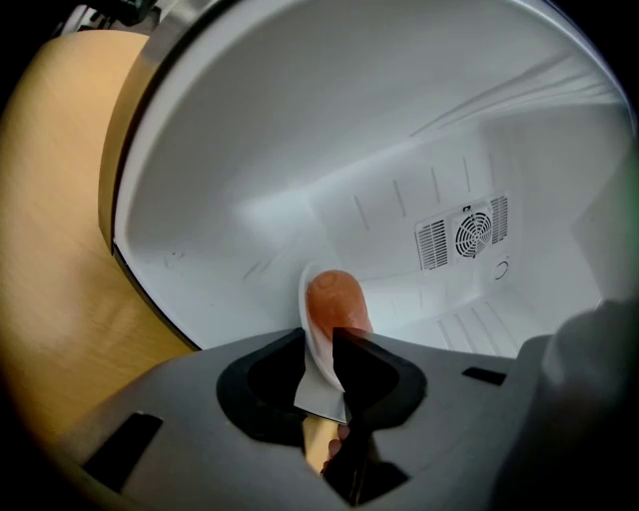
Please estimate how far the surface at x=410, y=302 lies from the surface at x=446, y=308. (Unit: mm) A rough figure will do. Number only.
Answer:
97
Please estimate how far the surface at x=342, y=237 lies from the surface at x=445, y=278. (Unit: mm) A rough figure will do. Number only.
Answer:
222
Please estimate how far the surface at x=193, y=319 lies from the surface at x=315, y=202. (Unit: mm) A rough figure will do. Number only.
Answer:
200
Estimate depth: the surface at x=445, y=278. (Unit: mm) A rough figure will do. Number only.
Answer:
242
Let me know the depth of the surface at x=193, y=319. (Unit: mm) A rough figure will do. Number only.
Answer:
51
